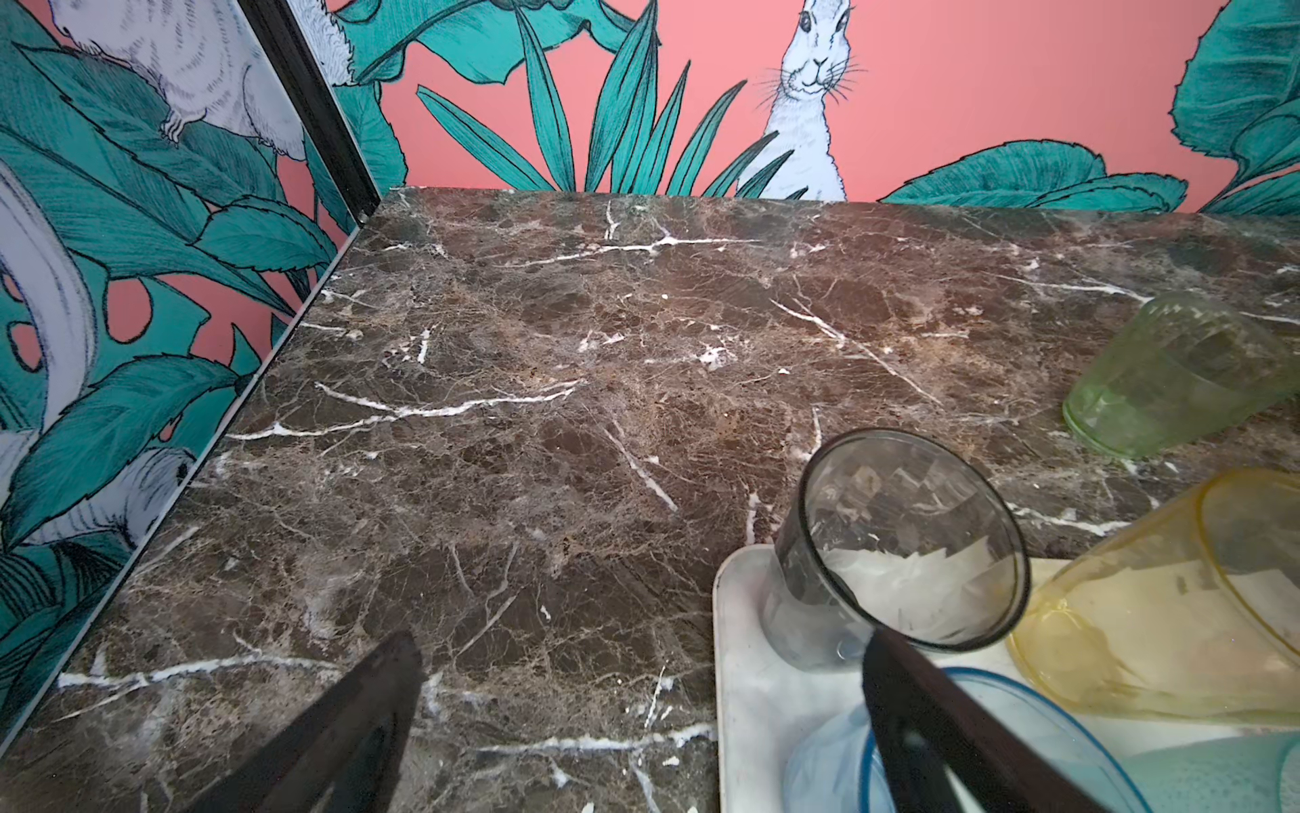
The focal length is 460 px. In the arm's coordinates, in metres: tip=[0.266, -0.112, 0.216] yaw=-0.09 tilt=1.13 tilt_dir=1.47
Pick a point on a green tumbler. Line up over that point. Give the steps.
Green tumbler: pixel (1166, 393)
Going straight down, the gripper lands at: (626, 735)
Offset right in the image ≈ 0.351 m
Offset up in the image ≈ 0.161 m
Image right, in the arm's axes = (cos(yaw), sin(yaw)) = (cos(-0.09), sin(-0.09)) = (0.996, -0.090)
Image up, in the arm's axes = (-sin(yaw), cos(yaw)) = (0.090, 0.996)
Move = offset right × image right + offset up × image up = 0.351 × (0.996, -0.090) + 0.161 × (0.090, 0.996) = (0.364, 0.129) m
New position = tip + move = (0.266, -0.112) + (0.364, 0.129) = (0.630, 0.017) m
Distance to move = √(0.364² + 0.129²) = 0.386 m
Lined up before the move (within 0.02 m)? 0.386 ≥ 0.02, so no
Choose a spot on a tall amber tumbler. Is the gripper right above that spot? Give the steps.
Tall amber tumbler: pixel (1162, 624)
Going straight down, the gripper lands at: (626, 735)
Offset right in the image ≈ 0.221 m
Offset up in the image ≈ 0.026 m
Image right, in the arm's axes = (cos(yaw), sin(yaw)) = (cos(-0.09), sin(-0.09)) = (0.996, -0.090)
Image up, in the arm's axes = (-sin(yaw), cos(yaw)) = (0.090, 0.996)
Move = offset right × image right + offset up × image up = 0.221 × (0.996, -0.090) + 0.026 × (0.090, 0.996) = (0.222, 0.006) m
New position = tip + move = (0.266, -0.112) + (0.222, 0.006) = (0.488, -0.106) m
Distance to move = √(0.222² + 0.006²) = 0.222 m
Lined up (within 0.02 m)? 0.222 ≥ 0.02, so no
